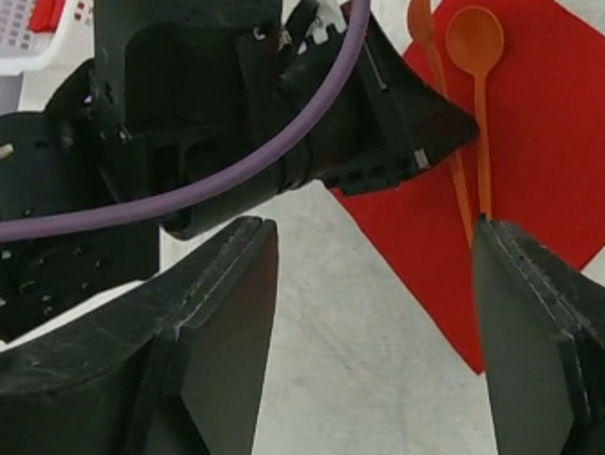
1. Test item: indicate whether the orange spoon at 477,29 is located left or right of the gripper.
My answer: right.
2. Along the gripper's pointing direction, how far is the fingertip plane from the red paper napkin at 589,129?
The red paper napkin at 589,129 is 19.3 centimeters ahead.
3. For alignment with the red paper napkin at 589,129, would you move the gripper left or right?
right
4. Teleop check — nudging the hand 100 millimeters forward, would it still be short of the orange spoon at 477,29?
Yes.
